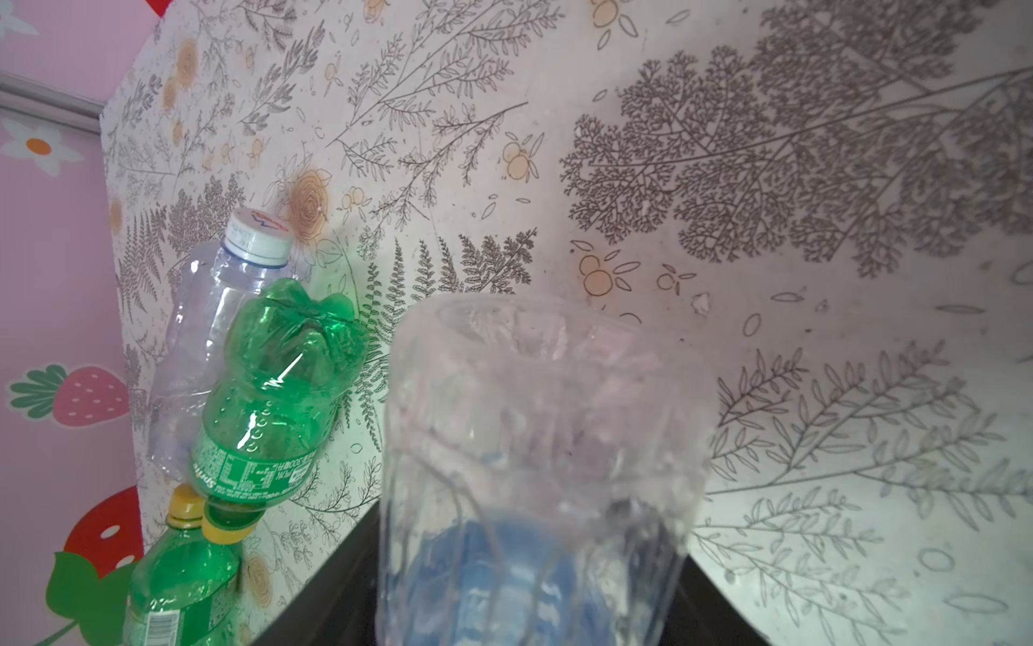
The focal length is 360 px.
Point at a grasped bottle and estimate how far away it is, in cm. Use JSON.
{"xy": [234, 265], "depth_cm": 19.9}
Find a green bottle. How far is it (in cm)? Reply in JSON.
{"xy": [184, 586], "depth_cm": 25.1}
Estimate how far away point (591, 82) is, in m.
0.142
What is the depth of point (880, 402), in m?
0.104
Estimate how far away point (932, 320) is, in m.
0.098
